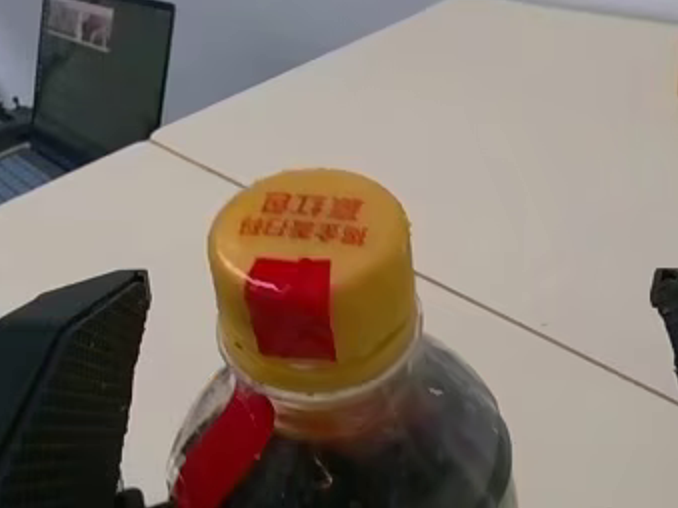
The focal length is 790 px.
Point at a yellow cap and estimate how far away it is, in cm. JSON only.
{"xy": [311, 249], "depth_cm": 9.1}
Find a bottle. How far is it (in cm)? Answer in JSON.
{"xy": [341, 465], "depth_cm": 10.7}
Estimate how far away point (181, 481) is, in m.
0.116
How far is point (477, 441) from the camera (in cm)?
11.8
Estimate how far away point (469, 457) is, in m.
0.116
